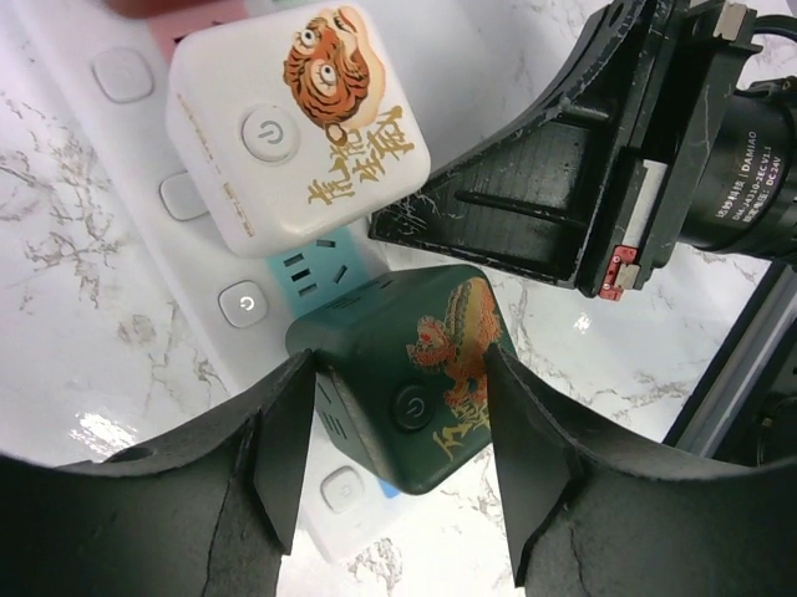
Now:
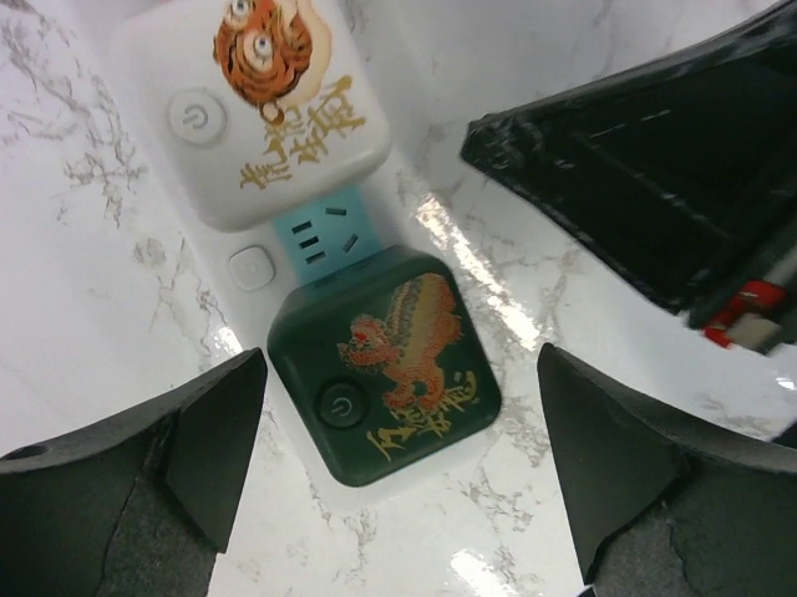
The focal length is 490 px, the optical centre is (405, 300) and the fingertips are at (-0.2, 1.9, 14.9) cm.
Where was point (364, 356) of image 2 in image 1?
[429, 356]
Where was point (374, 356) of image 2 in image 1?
[436, 356]
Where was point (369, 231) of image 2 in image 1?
[357, 262]
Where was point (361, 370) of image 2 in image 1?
[427, 370]
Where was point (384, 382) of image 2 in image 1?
[445, 381]
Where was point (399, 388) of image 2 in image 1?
[457, 386]
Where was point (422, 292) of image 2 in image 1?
[471, 295]
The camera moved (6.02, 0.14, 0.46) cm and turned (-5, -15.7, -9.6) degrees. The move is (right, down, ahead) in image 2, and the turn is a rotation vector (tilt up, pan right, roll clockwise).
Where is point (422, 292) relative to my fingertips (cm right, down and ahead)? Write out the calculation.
Match in image 1: (471, 295)
Lens distortion: small
With the camera's turn undone = (471, 295) rotated by (5, 15.7, 9.6) degrees = (620, 274)
Disparity in x = 620 - 422 = 198 px
Pixels from centre = 620 - 405 = 215 px
Depth = (focal length · move right - pixels from centre · move ahead) / disparity = (490 · 6.02 - 215 · 0.46) / 198 = (2949.8 - 98.9) / 198 = 2850.9 / 198 = 14.4 cm
Right of the camera = (x - centre x) · depth / focal length = (422 - 405) · 14.4 / 490 = 0.5 cm
Down from the camera = (y - centre y) · depth / focal length = (292 - 300) · 14.4 / 490 = -0.2 cm
Offset = (right, down, depth) - fingertips = (0.5, -0.2, 14.4) - (-0.2, 1.9, 14.9) = (0.7, -2.1, -0.5) cm
Between the fingers? maybe
